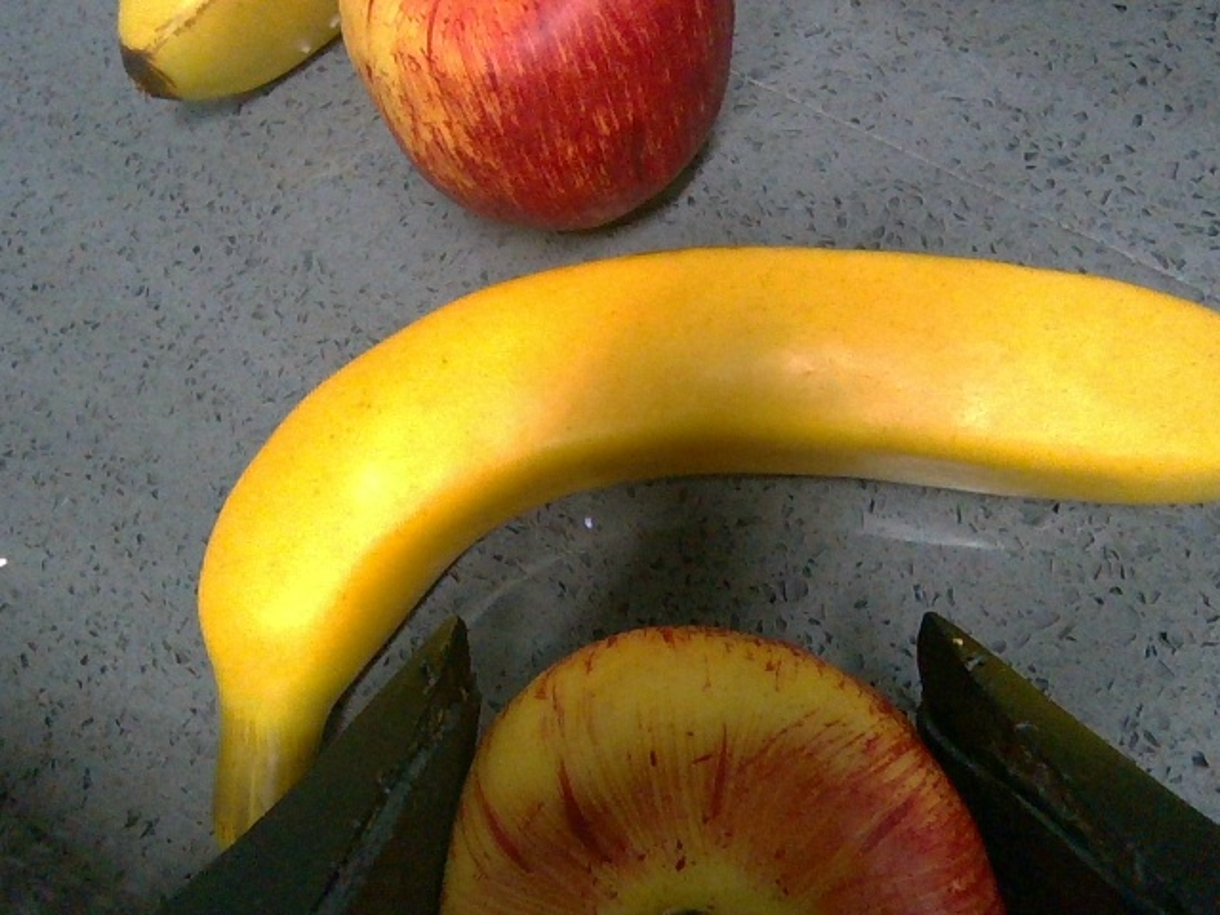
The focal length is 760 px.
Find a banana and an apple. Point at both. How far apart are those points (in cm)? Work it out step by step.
Banana: pixel (980, 376), depth ≈ 11.1 cm
Apple: pixel (553, 113), depth ≈ 12.1 cm
Gap across the image ≈ 7.6 cm
Depth gap = 12.1 - 11.1 = 1.0 cm
Distance = sqrt(gap across the image^2 + depth gap^2) = sqrt(7.6^2 + 1.0^2) = 7.7 cm
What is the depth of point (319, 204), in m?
0.188
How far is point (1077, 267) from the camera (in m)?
0.149
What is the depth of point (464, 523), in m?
0.129
